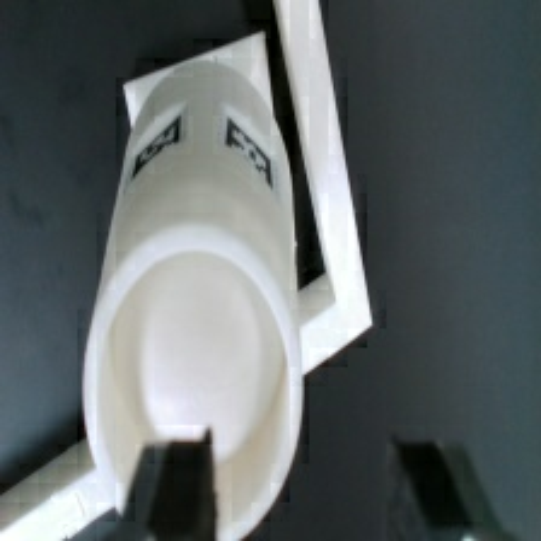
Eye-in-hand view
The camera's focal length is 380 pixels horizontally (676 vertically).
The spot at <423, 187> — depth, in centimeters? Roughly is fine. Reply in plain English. The camera is 27 centimeters from the spot at <423, 187>.
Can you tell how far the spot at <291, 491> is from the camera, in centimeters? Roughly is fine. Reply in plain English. I'd estimate 31 centimeters.
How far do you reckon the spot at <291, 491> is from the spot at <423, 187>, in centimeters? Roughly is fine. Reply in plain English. Best guess: 17 centimeters.
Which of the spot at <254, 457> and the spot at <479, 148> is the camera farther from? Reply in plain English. It would be the spot at <479, 148>.
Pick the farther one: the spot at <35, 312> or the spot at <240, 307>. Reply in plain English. The spot at <35, 312> lies farther out.
